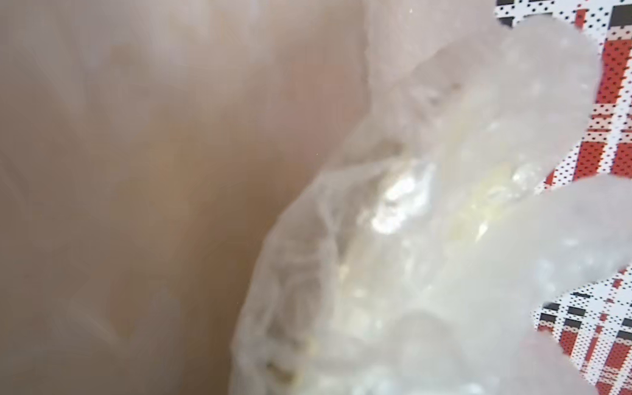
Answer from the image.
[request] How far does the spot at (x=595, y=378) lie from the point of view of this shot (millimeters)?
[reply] 790 millimeters
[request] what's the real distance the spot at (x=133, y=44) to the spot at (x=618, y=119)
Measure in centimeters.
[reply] 57.0 centimeters
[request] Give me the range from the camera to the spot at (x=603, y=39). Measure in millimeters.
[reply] 463 millimeters
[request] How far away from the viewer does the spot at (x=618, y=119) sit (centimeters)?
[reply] 51.0 centimeters
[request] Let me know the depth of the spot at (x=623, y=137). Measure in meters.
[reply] 0.519 meters
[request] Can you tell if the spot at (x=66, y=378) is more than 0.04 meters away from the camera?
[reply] Yep
